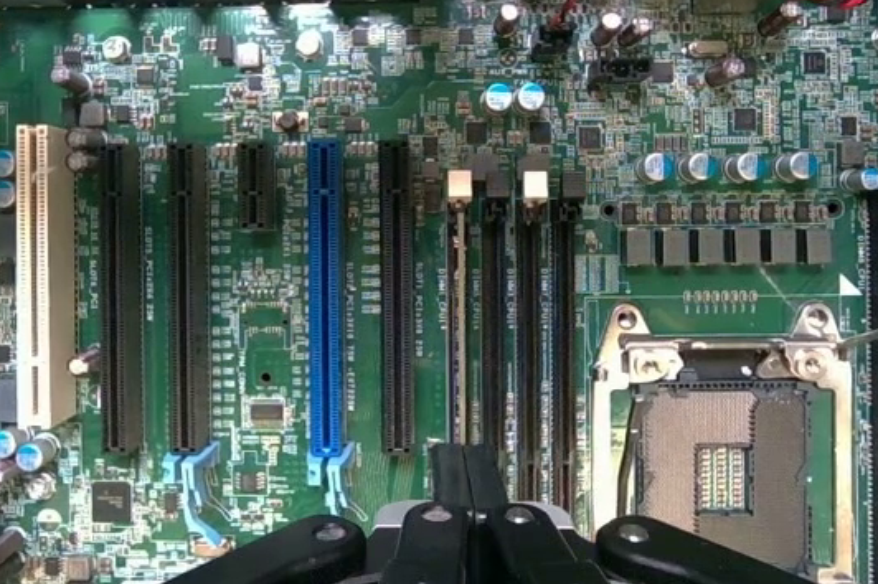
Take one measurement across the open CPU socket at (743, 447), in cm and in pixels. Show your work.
Actual size ~ 7.6 cm
Endpoints: (593, 447), (850, 447)
Size in pixels = 850 - 593 = 257 px
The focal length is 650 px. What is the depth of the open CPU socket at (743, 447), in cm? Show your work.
Distance from the camera = focal length * actual size / size in pixels = 650 * 7.6 / 257 = 19.2 cm
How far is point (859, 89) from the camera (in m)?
0.191
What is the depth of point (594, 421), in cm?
19.1
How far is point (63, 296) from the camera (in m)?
0.187
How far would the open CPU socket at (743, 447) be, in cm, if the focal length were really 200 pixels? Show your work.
Distance from the camera = focal length * actual size / size in pixels = 200 * 7.6 / 257 = 5.9 cm
